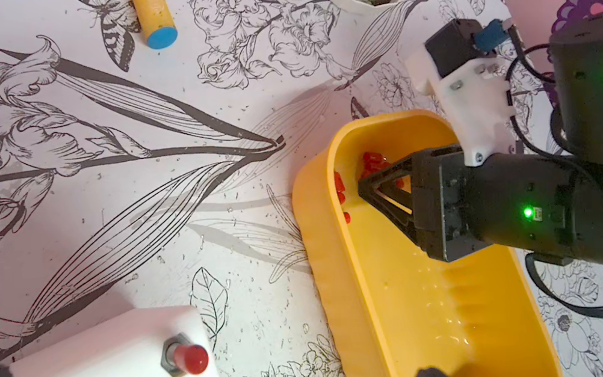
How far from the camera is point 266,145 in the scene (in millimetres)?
344

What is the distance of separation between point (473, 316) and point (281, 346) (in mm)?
190

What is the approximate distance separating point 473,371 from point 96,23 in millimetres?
420

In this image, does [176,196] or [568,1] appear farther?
[568,1]

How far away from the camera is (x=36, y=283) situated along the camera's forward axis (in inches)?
8.63

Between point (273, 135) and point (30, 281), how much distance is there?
0.213 metres

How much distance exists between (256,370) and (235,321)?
0.112ft

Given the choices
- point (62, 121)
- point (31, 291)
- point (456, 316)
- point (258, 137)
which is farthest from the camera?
point (456, 316)

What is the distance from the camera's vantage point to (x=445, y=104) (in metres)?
0.306

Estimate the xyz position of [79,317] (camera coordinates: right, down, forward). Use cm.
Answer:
(-13.6, 7.4, 23.0)

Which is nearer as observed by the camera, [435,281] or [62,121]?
[62,121]

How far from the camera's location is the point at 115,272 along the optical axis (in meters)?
0.248

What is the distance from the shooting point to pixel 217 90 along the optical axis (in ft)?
1.079

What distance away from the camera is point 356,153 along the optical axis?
39.1cm

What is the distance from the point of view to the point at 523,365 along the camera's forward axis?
1.245ft

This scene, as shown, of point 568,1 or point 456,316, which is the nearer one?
point 456,316

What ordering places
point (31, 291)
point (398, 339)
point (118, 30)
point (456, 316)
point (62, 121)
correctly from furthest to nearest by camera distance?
point (456, 316), point (398, 339), point (118, 30), point (62, 121), point (31, 291)

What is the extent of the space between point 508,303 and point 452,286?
44mm

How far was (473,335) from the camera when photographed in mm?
408

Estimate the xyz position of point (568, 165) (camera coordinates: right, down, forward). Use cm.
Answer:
(14.4, -1.4, 26.4)

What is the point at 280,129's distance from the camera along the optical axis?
1.172 ft

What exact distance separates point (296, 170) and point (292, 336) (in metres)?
0.126

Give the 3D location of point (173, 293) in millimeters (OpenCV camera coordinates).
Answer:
(-89, 67, 268)
